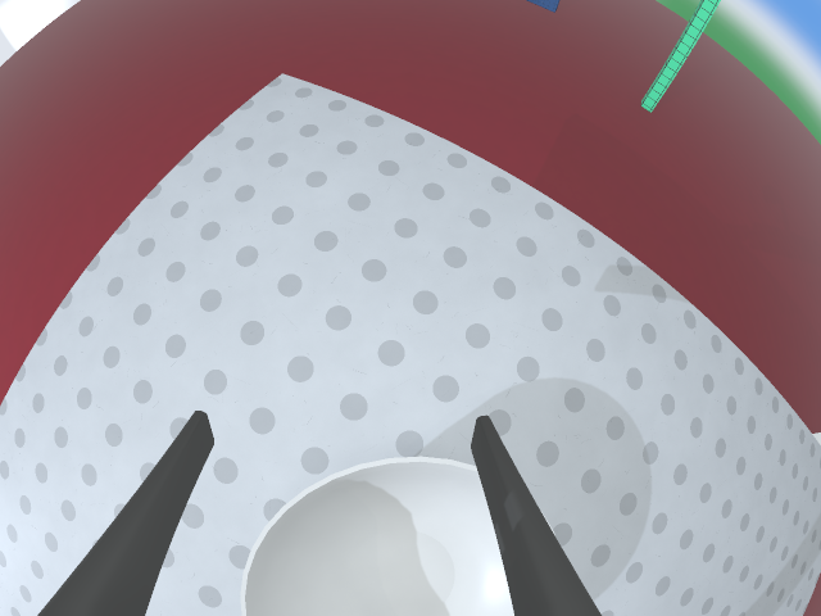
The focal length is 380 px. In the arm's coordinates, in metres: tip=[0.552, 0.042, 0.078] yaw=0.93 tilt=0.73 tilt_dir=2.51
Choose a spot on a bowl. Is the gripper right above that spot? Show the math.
Bowl: at (381, 546)
Going straight down, the gripper lands at: (354, 436)
Offset right in the image ≈ 0.020 m
Offset up in the image ≈ -0.082 m
Image right, in the arm's axes = (cos(yaw), sin(yaw)) = (cos(0.93), sin(0.93)) = (0.598, 0.802)
Image up, in the arm's axes = (-sin(yaw), cos(yaw)) = (-0.802, 0.598)
Move = offset right × image right + offset up × image up = 0.020 × (0.598, 0.802) + (-0.082) × (-0.802, 0.598) = (0.078, -0.033) m
Goal = tip + move = (0.552, 0.042) + (0.078, -0.033) = (0.630, 0.009) m
Distance to move = √(0.078² + (-0.033)²) = 0.085 m
Lined up (within 0.02 m)? 0.085 ≥ 0.02, so no
